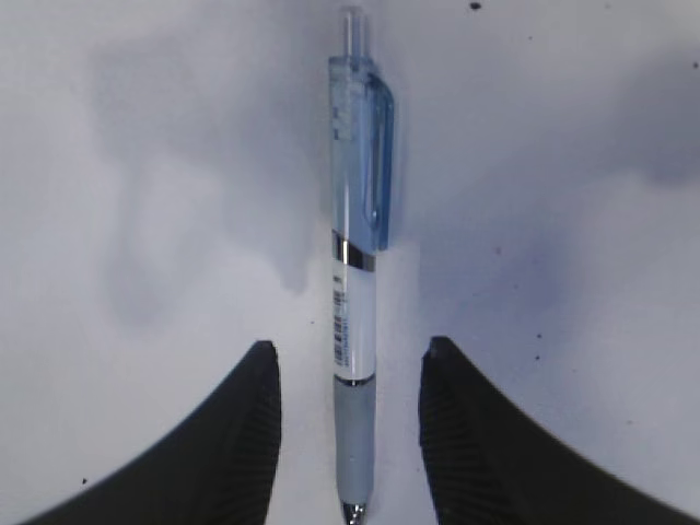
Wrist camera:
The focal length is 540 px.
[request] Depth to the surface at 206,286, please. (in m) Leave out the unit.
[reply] 0.154
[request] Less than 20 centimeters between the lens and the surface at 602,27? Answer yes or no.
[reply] yes
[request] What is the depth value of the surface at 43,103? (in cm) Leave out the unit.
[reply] 14.5
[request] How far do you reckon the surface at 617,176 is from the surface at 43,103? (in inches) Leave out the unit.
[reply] 5.9
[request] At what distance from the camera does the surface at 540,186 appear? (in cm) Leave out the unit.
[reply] 13.8
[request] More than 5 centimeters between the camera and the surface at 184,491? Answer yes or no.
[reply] yes
